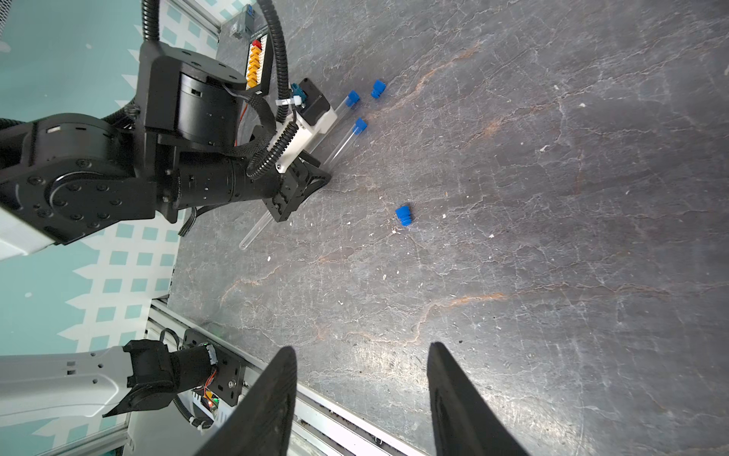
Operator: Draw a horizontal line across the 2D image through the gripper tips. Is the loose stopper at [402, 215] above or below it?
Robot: Above.
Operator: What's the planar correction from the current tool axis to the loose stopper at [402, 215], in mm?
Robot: 51 millimeters to the right, then 46 millimeters down.
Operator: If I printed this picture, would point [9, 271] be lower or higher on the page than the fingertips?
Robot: Higher.
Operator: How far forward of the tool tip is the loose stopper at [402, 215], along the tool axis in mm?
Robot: 222 millimeters.
